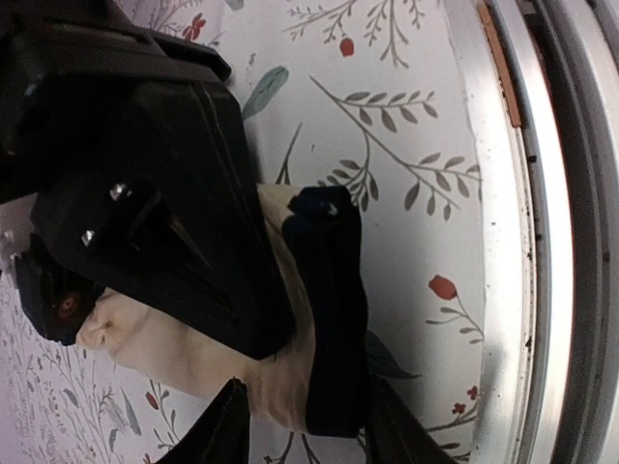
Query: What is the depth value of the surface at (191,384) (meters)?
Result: Maybe 0.119 meters.
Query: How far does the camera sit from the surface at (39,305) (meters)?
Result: Depth: 0.105 meters.
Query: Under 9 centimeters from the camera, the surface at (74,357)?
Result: No.
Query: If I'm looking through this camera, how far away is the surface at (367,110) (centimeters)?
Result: Roughly 10.1 centimeters.
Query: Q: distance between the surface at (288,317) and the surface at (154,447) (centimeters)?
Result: Approximately 14.1 centimeters.
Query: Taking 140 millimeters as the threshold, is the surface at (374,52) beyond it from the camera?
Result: No.
